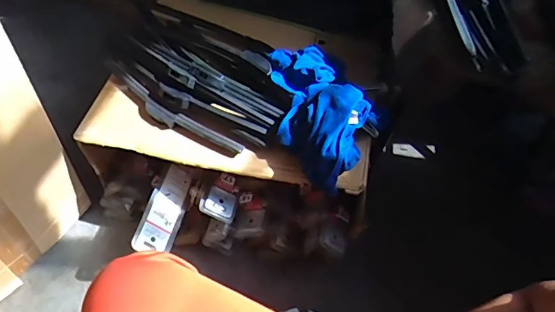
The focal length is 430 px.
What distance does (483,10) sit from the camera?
69.5 centimetres

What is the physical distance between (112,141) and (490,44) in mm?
651

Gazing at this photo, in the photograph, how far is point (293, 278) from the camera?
0.900 meters

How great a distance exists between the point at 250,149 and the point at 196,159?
95 millimetres

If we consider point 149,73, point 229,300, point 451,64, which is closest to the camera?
point 229,300

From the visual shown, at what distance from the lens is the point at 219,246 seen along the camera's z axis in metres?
0.895

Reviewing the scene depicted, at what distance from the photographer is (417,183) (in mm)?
1186

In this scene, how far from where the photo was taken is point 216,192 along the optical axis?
0.840 meters

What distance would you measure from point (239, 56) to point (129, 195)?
0.381m

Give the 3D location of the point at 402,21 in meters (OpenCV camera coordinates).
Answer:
(0.231, -0.248, 0.788)

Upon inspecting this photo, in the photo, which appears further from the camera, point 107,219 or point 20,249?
point 107,219

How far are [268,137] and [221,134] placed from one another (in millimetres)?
90

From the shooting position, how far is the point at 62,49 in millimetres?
1295

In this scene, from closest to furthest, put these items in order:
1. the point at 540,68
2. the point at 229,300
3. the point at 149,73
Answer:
the point at 229,300 → the point at 540,68 → the point at 149,73

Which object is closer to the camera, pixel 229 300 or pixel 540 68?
pixel 229 300

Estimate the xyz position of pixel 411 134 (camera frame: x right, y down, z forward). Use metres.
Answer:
(0.336, -0.053, 1.071)

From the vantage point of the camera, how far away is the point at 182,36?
0.916 meters

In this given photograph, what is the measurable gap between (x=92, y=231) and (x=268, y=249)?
0.377m

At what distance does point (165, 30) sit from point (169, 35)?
18 millimetres

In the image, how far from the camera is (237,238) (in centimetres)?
85.5

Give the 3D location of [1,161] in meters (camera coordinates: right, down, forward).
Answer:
(-0.431, 0.009, 0.679)

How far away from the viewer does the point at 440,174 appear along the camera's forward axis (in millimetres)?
1140

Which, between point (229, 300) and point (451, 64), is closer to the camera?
point (229, 300)
